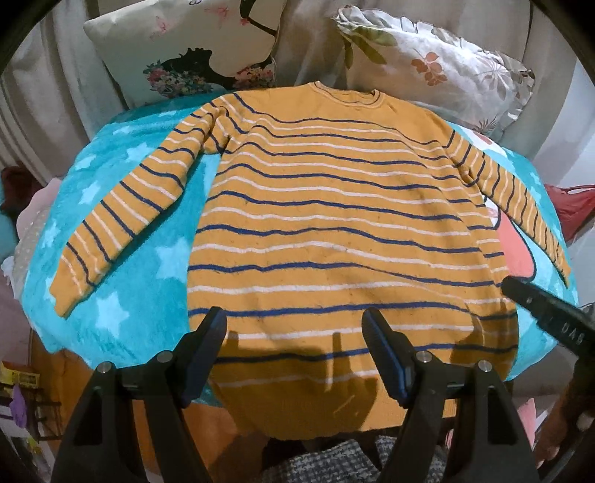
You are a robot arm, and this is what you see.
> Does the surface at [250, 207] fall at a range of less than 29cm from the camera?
Yes
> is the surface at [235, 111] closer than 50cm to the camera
Yes
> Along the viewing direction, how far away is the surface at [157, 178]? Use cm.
24
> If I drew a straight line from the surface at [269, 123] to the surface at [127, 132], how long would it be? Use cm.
29
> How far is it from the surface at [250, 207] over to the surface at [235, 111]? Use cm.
20
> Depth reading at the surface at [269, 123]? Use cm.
29
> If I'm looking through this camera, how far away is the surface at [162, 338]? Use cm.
19
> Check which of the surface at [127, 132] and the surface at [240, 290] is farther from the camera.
surface at [127, 132]
